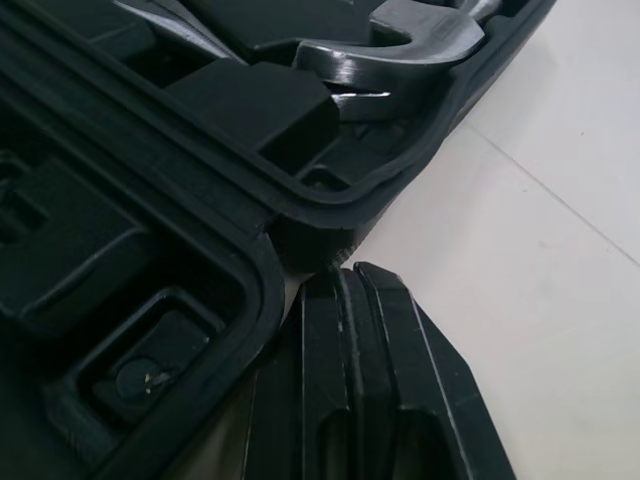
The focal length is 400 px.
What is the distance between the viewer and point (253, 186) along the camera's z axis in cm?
7.3

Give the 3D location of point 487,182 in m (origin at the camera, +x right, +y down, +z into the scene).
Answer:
(0.056, -0.019, 0.131)

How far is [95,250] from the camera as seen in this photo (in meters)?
0.070

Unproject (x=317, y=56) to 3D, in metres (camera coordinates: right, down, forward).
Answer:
(-0.001, -0.048, 0.104)

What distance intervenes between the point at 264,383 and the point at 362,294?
0.025m

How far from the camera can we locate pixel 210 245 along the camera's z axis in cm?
6.8

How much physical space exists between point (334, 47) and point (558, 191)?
9.0 cm

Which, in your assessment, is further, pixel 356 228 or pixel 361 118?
pixel 361 118

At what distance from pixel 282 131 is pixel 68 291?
5.1 centimetres

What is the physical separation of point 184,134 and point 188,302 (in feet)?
0.111

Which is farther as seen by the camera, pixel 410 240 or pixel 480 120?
pixel 480 120

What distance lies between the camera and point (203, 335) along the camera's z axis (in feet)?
0.241

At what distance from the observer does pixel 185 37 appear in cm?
10.0

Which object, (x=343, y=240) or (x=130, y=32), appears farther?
(x=130, y=32)

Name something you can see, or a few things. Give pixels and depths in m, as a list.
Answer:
- hammer [433,45]: 0.116 m

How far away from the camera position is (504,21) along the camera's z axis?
131 millimetres

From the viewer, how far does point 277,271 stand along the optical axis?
0.067 m

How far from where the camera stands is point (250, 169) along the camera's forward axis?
0.076m
